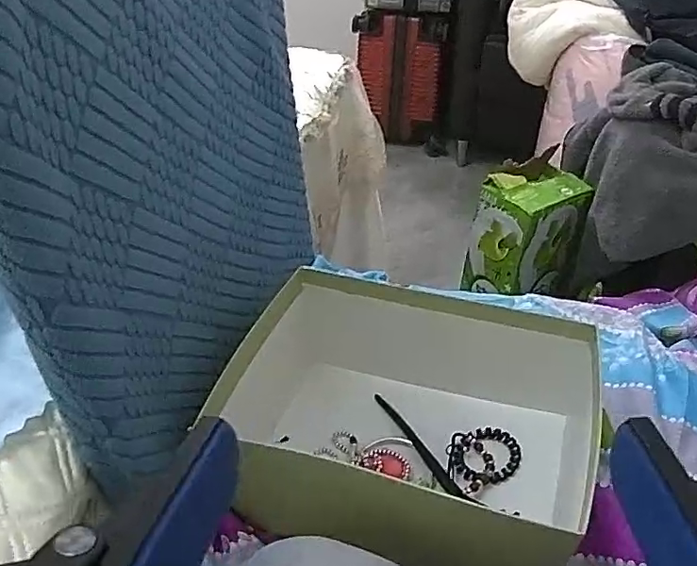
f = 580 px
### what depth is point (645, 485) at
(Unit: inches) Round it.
3 in

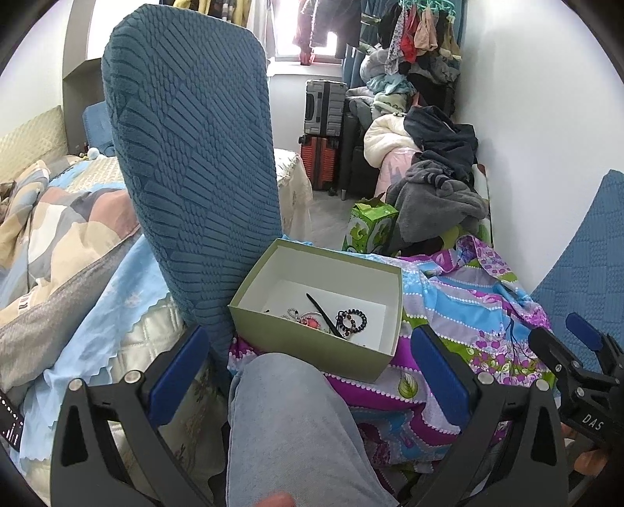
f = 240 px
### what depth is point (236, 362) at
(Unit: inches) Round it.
14 in

